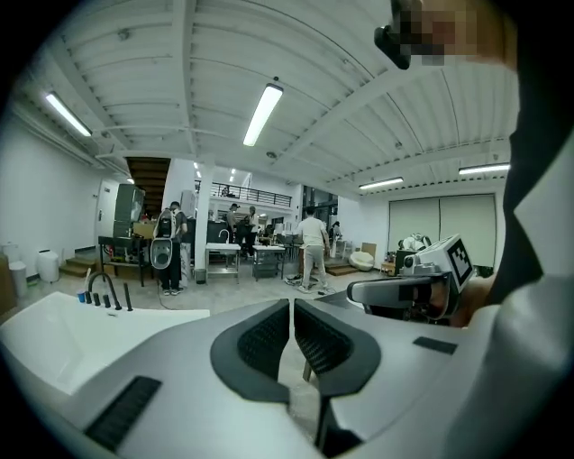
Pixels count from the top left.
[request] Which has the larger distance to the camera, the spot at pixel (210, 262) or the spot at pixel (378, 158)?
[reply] the spot at pixel (210, 262)
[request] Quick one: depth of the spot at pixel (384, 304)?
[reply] 0.14 meters
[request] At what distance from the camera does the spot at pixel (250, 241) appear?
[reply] 3.82 meters
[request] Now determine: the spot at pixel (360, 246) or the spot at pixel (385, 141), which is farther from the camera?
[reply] the spot at pixel (360, 246)
